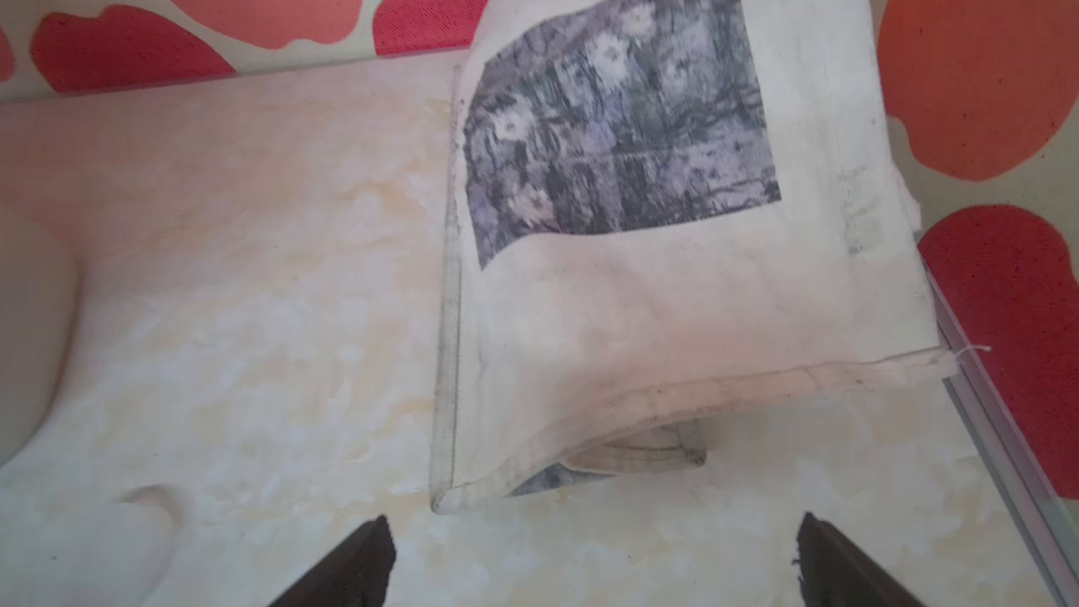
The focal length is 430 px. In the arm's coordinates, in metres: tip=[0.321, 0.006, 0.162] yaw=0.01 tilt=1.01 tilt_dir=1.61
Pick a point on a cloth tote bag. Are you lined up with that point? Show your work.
Cloth tote bag: pixel (638, 305)
Where the gripper would land if lowered straight down: (606, 569)
Error right in the image ≈ 0.016 m
Error up in the image ≈ 0.094 m
Image right, in the arm's axes = (cos(yaw), sin(yaw)) = (cos(0.01), sin(0.01)) = (1.000, 0.010)
Image up, in the arm's axes = (-sin(yaw), cos(yaw)) = (-0.010, 1.000)
Move = error right × image right + error up × image up = 0.016 × (1.000, 0.010) + 0.094 × (-0.010, 1.000) = (0.015, 0.094) m
Goal = tip + move = (0.321, 0.006) + (0.015, 0.094) = (0.336, 0.100) m
Length of the move = √(0.015² + 0.094²) = 0.095 m
Lined up (within 0.02 m)? 0.095 ≥ 0.02, so no
